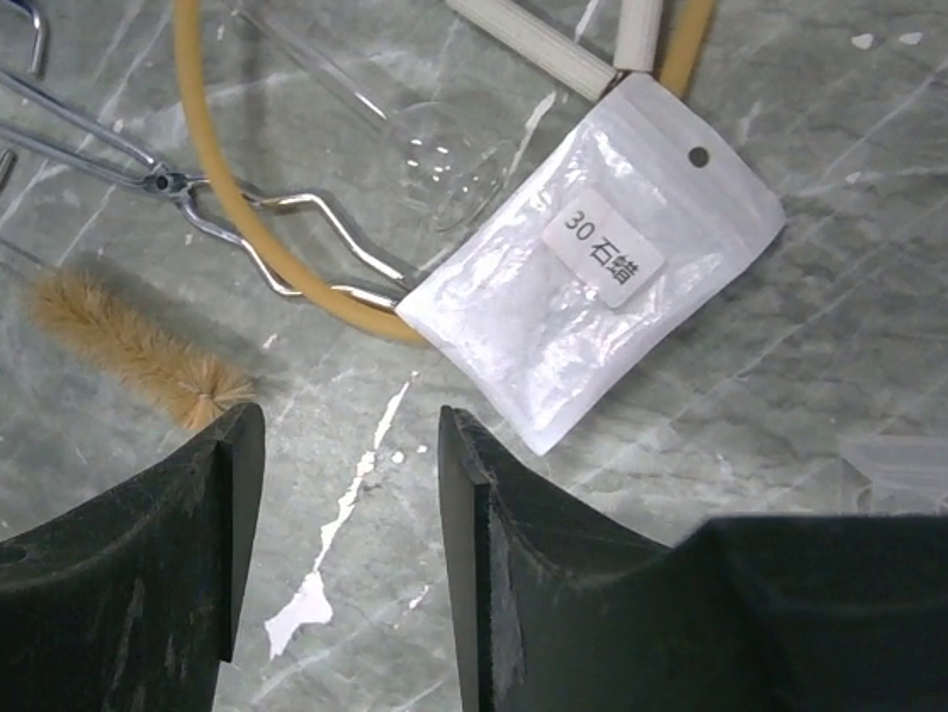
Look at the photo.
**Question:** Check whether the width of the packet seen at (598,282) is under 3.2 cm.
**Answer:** No

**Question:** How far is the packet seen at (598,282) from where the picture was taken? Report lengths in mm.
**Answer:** 201

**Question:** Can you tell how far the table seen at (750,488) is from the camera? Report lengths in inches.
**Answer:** 8

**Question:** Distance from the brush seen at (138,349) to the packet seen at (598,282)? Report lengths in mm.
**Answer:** 153

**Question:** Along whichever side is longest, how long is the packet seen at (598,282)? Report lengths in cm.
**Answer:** 9

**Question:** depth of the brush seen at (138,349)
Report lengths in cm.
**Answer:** 25

